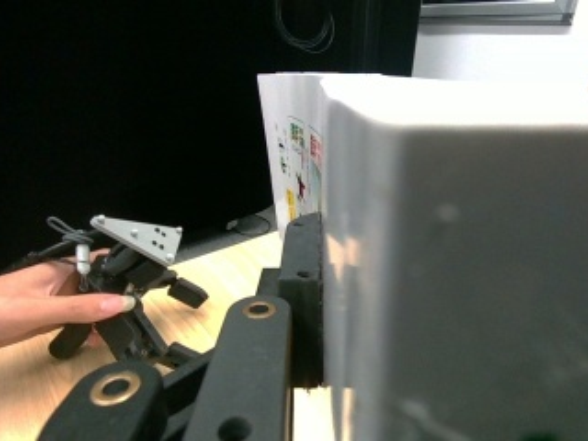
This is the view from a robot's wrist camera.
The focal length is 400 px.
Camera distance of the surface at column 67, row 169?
49.6 inches

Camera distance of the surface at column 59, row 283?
14.0 inches

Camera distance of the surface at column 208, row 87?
55.0 inches

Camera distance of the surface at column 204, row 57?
53.3 inches

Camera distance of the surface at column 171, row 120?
54.2 inches

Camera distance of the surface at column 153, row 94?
51.6 inches

